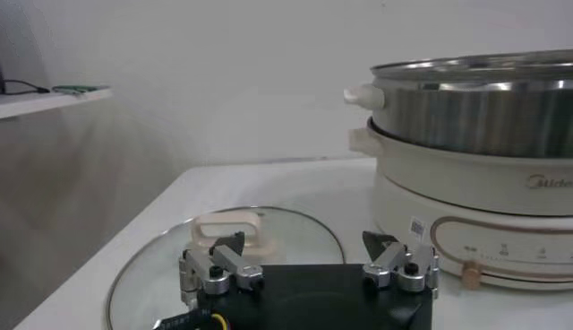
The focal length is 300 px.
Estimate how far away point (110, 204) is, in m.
0.81
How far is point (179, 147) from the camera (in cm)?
74.0
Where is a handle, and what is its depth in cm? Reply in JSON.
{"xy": [364, 95], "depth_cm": 34.7}
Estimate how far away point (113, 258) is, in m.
0.41
